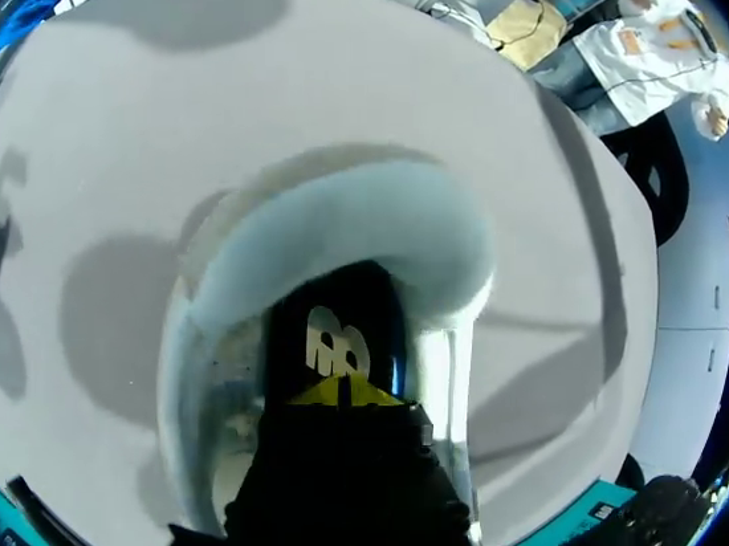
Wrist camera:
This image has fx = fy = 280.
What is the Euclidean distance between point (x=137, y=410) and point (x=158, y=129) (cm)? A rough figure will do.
about 16 cm
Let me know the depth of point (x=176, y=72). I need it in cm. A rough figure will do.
about 12 cm
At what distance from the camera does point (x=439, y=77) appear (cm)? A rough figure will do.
about 19 cm
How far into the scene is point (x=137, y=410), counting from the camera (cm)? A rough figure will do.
about 10 cm
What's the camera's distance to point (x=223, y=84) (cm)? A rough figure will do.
about 13 cm
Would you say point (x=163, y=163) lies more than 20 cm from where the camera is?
no
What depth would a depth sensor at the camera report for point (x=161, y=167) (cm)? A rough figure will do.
about 12 cm
